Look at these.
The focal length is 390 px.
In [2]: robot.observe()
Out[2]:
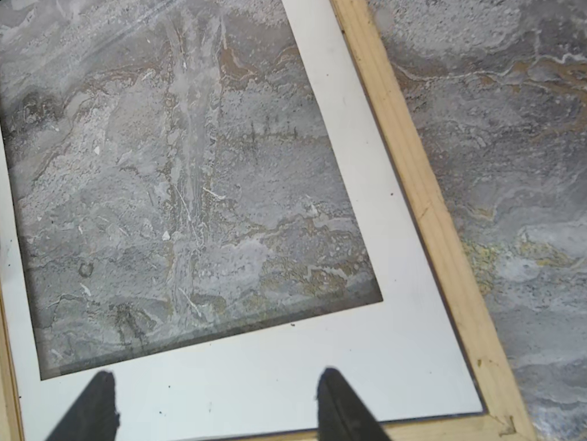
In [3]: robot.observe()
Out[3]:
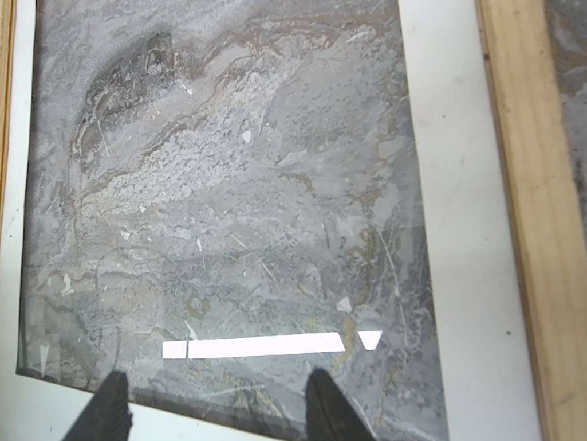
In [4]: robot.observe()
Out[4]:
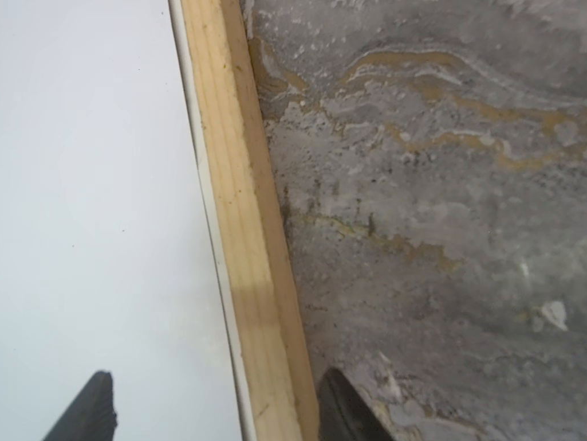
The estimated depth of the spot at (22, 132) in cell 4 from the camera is 150 mm.
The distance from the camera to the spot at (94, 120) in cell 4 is 140 mm.
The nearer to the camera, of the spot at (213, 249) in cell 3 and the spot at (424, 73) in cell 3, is the spot at (424, 73) in cell 3.
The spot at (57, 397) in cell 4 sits 155 mm from the camera.
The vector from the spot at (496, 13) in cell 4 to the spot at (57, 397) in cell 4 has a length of 202 mm.
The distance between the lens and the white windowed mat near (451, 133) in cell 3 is 159 mm.
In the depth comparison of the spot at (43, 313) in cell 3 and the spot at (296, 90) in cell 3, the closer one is the spot at (296, 90) in cell 3.
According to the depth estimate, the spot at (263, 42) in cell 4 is 130 mm from the camera.
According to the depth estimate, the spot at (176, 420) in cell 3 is 200 mm from the camera.
